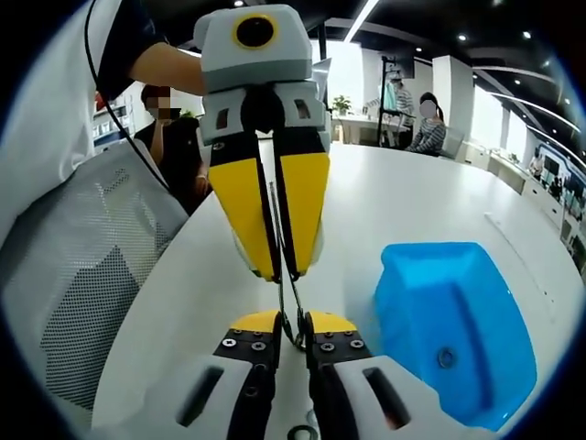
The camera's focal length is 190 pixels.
### From where this photo was taken, how far away is the spot at (366, 298)?
(A) 4 centimetres
(B) 8 centimetres
(C) 16 centimetres
(C)

### distance camera the spot at (320, 188)
(A) 11 centimetres
(B) 7 centimetres
(C) 5 centimetres
(B)

### Can you tell how much farther the camera is from the spot at (414, 137) than from the spot at (189, 290)?
(A) 20 centimetres
(B) 80 centimetres
(C) 161 centimetres
(D) 39 centimetres
(C)

### I'm checking: the spot at (385, 189) further than 23 centimetres from the camera?
(A) Yes
(B) No
(A)

### Next: depth of the spot at (440, 132) minus depth of the spot at (213, 310).
(A) 569 centimetres
(B) 123 centimetres
(C) 264 centimetres
(B)

### In the actual world, the spot at (440, 132) is how far from the spot at (385, 189)?
(A) 102 centimetres
(B) 188 centimetres
(B)

### Report the point-to-point distance between the spot at (320, 188) and the spot at (213, 310).
(A) 14 centimetres
(B) 28 centimetres
(A)

